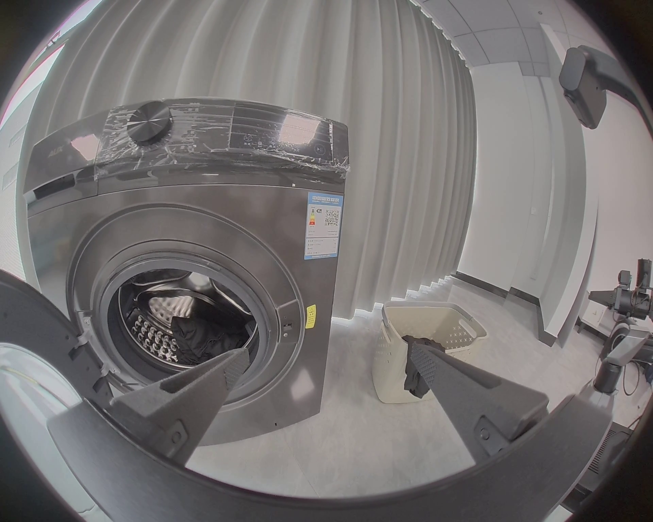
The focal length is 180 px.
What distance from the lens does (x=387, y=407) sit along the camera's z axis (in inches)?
21.46

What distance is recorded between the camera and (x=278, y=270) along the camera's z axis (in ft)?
0.92

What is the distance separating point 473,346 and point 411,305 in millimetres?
293

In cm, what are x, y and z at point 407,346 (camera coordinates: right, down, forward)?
(23.0, 24.3, 44.1)

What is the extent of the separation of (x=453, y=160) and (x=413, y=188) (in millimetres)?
733

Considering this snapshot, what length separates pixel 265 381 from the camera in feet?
1.14

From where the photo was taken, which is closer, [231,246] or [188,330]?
[231,246]

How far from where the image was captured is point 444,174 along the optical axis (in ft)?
3.85

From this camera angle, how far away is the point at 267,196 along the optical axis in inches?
9.11

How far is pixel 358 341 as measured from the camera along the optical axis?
36.42 inches

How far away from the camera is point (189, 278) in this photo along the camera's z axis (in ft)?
1.48

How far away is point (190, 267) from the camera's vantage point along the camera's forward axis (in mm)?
212

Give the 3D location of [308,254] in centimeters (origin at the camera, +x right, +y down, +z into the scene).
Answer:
(-3.0, -1.1, 29.3)

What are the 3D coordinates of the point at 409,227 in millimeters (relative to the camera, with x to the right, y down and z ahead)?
(590, -233, 1167)

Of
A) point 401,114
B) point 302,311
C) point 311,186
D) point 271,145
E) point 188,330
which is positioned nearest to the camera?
point 271,145

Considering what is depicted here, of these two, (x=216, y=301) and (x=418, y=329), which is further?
(x=418, y=329)

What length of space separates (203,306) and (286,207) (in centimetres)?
46.6

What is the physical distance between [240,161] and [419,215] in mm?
1262

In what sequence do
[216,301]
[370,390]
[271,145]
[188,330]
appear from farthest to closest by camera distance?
[370,390], [216,301], [188,330], [271,145]

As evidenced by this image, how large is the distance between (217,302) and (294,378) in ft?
1.12

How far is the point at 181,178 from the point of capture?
0.552 ft

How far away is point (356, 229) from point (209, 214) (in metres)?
0.78

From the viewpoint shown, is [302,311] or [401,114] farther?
[401,114]
